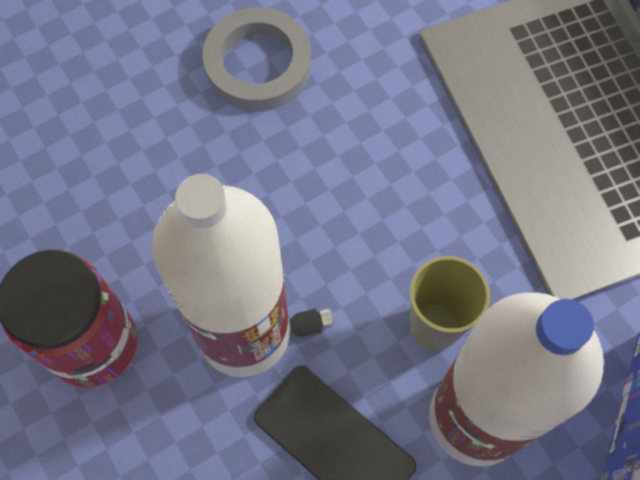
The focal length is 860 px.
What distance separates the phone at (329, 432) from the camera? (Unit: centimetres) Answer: From where the picture was taken, the phone at (329, 432) is about 77cm away.
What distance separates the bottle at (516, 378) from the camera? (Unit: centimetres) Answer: From where the picture was taken, the bottle at (516, 378) is about 53cm away.
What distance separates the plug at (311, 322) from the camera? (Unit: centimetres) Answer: From where the picture was taken, the plug at (311, 322) is about 79cm away.
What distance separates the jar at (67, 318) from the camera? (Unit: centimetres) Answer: From where the picture was taken, the jar at (67, 318) is about 67cm away.
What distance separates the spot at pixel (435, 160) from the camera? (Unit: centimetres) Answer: From where the picture was taken, the spot at pixel (435, 160) is about 88cm away.
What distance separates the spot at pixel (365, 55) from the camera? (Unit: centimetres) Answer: From where the picture was taken, the spot at pixel (365, 55) is about 93cm away.
